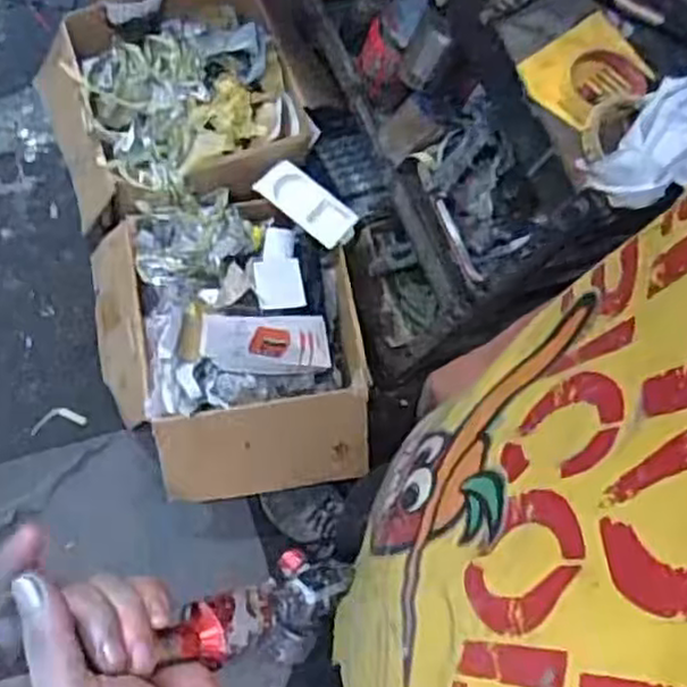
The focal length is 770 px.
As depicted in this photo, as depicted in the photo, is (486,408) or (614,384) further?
(486,408)

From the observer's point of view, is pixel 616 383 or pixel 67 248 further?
pixel 67 248

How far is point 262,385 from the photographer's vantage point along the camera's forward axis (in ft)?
4.086

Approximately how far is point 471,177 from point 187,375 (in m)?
0.506

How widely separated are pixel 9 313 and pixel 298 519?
64.2 centimetres

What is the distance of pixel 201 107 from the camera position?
1.249 m

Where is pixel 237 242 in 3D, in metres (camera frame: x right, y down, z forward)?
(-0.173, -0.161, 1.211)

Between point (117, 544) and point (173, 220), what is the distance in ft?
1.848

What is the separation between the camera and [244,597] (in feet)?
1.334

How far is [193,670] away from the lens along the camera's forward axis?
1.226ft

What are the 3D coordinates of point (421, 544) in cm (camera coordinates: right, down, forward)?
(3.2, 9.0, 36.6)

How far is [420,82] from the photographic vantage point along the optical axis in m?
1.007

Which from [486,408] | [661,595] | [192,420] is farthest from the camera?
[192,420]

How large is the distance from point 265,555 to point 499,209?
2.248 ft

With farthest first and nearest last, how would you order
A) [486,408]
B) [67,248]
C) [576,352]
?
[67,248], [486,408], [576,352]

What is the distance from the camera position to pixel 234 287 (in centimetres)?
118.6

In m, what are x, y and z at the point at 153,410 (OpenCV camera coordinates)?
(-0.292, 0.102, 1.147)

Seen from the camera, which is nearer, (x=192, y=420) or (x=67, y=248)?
(x=192, y=420)

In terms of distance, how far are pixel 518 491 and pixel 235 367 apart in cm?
93.2

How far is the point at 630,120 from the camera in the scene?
0.854 meters

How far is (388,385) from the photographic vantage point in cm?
144.2

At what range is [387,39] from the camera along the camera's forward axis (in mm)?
1066

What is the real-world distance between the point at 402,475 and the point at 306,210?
899 mm
